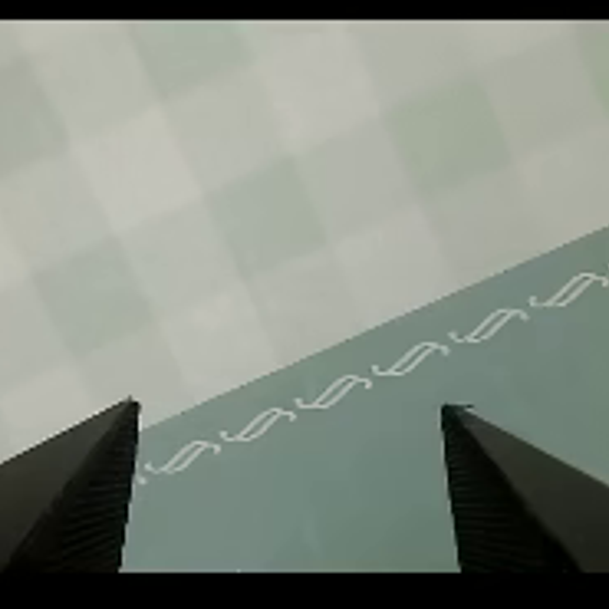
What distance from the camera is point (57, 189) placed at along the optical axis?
313 mm

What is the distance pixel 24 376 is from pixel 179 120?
0.123 meters

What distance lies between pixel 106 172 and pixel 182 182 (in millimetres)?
30

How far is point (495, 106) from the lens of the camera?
12.08 inches

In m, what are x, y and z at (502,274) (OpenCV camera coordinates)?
(0.079, -0.012, 0.319)

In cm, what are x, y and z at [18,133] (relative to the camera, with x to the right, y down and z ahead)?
(-11.2, -6.7, 30.9)

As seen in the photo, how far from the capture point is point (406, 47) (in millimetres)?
303

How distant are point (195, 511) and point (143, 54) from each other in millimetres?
188

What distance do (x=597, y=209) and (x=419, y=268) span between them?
0.242ft

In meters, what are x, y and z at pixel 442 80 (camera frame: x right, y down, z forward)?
(0.053, -0.086, 0.305)

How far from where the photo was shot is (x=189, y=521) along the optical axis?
33.7cm

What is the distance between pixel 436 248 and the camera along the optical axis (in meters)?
0.317

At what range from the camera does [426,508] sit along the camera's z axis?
1.101ft

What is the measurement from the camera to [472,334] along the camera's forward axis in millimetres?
323

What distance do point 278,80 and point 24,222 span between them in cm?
11.5

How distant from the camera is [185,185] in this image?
1.026 ft

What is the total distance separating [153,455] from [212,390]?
0.126ft

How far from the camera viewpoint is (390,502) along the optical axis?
0.335 meters
